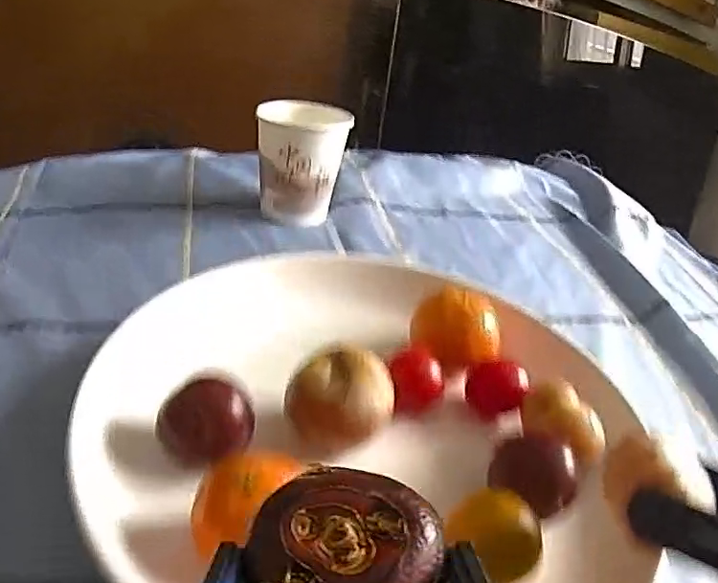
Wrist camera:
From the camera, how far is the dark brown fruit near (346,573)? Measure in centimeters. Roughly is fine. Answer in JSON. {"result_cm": 10}
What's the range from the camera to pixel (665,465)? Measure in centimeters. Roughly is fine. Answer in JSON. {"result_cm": 16}
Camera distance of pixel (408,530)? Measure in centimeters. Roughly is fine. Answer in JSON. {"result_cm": 11}
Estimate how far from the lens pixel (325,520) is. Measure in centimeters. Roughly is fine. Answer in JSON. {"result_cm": 11}
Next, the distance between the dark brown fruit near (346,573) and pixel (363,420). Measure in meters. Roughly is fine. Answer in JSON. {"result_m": 0.14}
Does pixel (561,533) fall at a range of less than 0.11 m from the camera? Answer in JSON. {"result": false}
